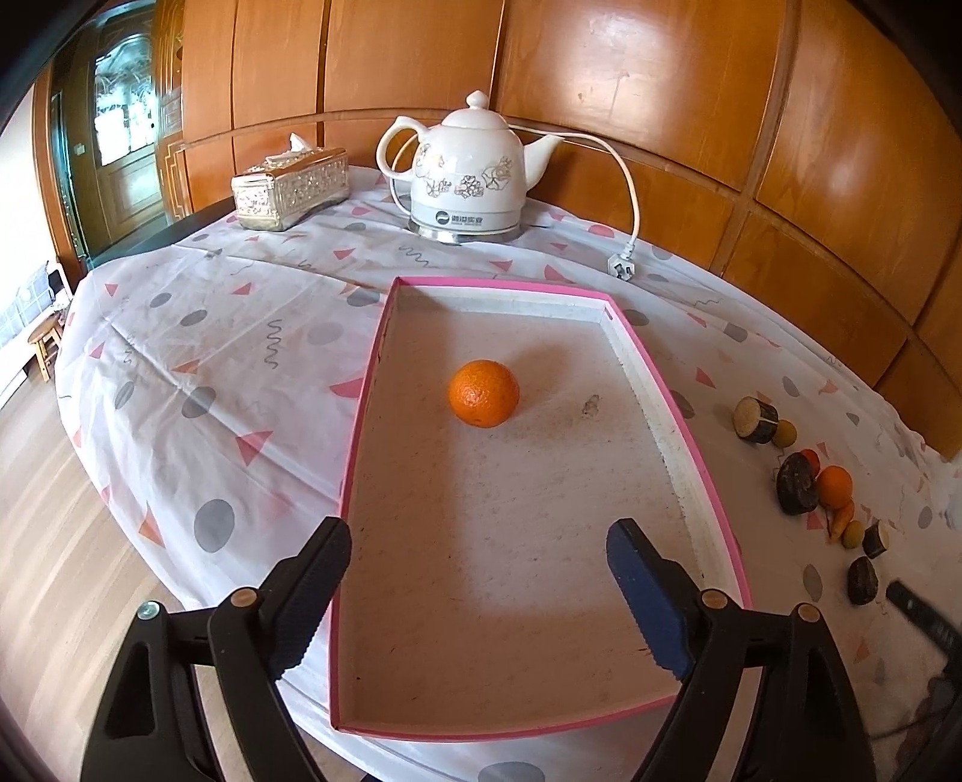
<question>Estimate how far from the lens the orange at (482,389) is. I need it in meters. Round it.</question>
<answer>It's about 0.20 m away.</answer>
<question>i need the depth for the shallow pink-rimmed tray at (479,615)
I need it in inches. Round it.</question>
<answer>The depth is 6 in.</answer>
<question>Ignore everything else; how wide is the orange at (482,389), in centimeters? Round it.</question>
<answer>Close to 4 cm.</answer>
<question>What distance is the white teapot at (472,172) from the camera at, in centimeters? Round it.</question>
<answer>Approximately 35 cm.</answer>
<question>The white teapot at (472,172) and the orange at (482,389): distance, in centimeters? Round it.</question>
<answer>Estimated: 31 cm.</answer>
